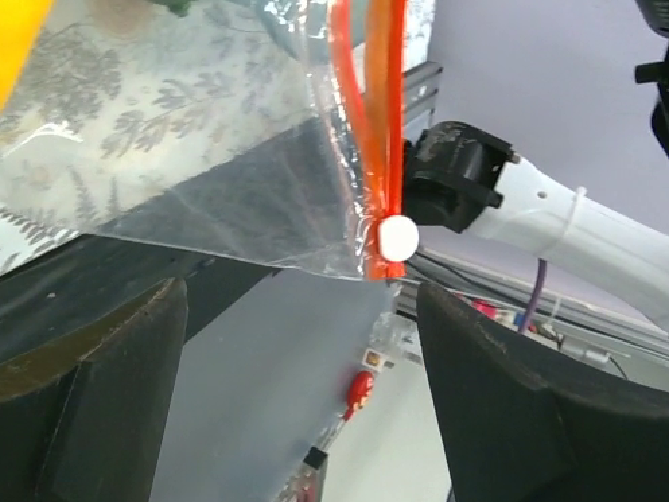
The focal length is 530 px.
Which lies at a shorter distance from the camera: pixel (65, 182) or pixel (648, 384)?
Pixel (65, 182).
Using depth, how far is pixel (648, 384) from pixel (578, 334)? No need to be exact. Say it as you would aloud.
One hundred eight millimetres.
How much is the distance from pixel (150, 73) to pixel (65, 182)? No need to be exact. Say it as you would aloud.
Seventy-one millimetres.
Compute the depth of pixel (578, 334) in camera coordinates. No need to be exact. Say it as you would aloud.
Seven hundred seventy-six millimetres.
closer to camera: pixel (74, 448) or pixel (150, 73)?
Pixel (74, 448).
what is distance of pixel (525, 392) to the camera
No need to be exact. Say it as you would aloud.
Seventy-eight millimetres.
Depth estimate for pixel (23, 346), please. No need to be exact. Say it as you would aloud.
Two hundred forty-seven millimetres.
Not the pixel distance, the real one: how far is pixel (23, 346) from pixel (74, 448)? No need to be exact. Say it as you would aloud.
Two hundred three millimetres.
